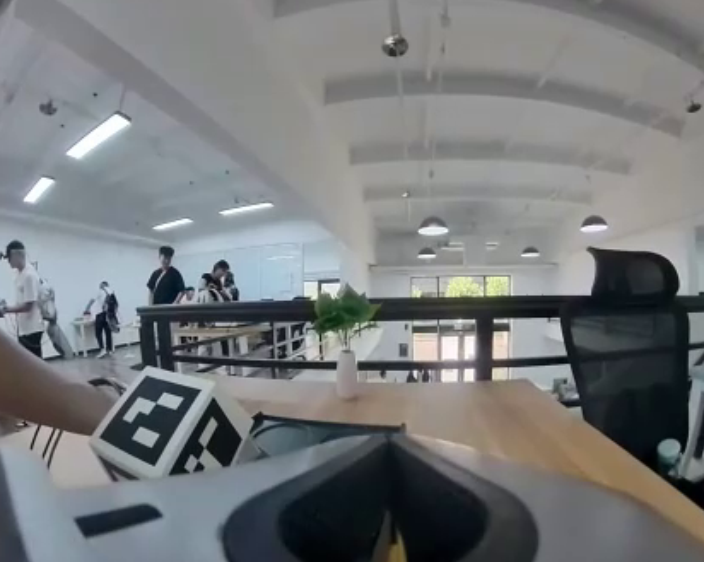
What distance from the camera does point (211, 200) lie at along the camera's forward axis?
5.675 m

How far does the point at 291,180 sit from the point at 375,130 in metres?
2.128

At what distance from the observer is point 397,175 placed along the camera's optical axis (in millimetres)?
4967

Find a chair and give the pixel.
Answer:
[631,340]

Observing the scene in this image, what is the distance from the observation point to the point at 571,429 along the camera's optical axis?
0.335 m

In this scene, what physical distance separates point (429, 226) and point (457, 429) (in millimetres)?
3944

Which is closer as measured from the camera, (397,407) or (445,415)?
(445,415)

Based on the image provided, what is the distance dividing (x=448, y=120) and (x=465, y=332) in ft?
18.048

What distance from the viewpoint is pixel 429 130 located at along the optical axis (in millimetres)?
3638

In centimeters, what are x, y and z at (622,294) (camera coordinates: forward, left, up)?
(47.3, -72.1, -1.5)

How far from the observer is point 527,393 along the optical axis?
1.819 feet

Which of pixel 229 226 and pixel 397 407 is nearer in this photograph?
pixel 397 407

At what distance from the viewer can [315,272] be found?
5772mm

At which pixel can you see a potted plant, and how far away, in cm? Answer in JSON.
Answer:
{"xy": [342, 315], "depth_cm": 57.3}

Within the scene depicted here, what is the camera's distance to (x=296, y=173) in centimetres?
262.4

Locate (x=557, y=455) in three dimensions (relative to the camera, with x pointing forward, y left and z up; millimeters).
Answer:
(278, -326, -276)

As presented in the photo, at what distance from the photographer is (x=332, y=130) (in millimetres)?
3731

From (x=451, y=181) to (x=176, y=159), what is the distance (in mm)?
5243

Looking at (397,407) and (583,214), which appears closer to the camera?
(397,407)
